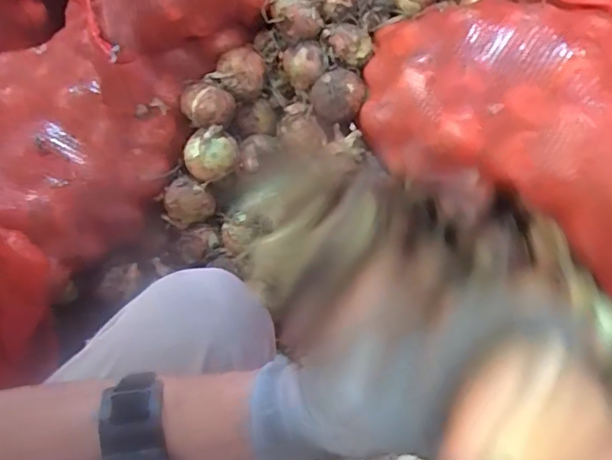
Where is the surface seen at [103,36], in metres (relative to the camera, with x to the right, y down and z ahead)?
(-0.332, -0.315, 0.873)

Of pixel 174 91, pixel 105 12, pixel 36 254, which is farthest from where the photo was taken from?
pixel 174 91

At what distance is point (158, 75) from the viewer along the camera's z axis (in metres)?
0.933

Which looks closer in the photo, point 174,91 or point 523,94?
point 523,94

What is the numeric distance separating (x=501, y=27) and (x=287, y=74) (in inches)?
13.89

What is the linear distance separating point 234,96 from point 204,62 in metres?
0.073

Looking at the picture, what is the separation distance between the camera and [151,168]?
34.99 inches

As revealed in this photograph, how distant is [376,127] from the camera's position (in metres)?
0.879

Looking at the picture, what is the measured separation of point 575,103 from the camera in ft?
2.425

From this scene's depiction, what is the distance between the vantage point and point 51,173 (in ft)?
2.688

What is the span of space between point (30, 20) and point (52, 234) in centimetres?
68.6

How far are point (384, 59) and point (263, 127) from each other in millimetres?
254

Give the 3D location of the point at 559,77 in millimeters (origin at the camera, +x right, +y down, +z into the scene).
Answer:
(358, -215, 752)

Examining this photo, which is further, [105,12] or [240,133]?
[240,133]

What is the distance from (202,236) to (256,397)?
2.019 ft

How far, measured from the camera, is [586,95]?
0.731m

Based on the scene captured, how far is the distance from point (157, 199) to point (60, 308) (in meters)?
0.236

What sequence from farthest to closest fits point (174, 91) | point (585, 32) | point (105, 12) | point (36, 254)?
point (174, 91) > point (105, 12) > point (585, 32) > point (36, 254)

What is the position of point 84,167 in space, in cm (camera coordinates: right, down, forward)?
(-34.4, -9.7, 82.7)

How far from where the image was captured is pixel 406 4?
3.067 ft

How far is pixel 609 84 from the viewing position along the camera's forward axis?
2.370 ft

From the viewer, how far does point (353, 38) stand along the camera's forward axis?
890 millimetres

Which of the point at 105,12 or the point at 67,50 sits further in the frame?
the point at 67,50
